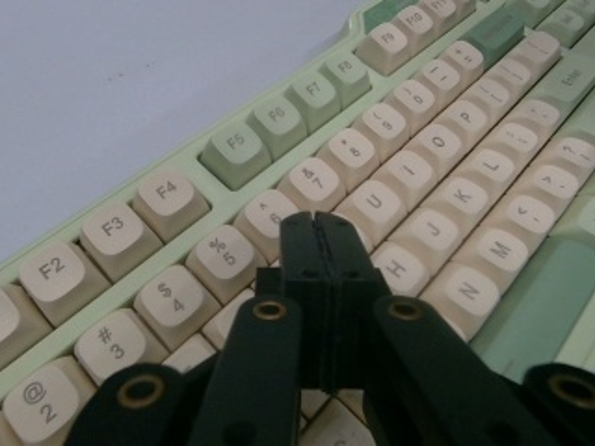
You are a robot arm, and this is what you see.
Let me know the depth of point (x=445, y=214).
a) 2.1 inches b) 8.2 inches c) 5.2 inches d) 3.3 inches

c

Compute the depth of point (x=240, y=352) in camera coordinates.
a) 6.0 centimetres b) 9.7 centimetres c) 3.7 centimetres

a

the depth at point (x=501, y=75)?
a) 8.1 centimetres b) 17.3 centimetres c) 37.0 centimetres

b

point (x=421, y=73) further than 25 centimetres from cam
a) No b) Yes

a

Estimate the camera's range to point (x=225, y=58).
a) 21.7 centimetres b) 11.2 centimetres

a

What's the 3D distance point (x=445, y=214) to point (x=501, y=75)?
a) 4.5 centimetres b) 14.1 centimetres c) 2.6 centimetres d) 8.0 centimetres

d

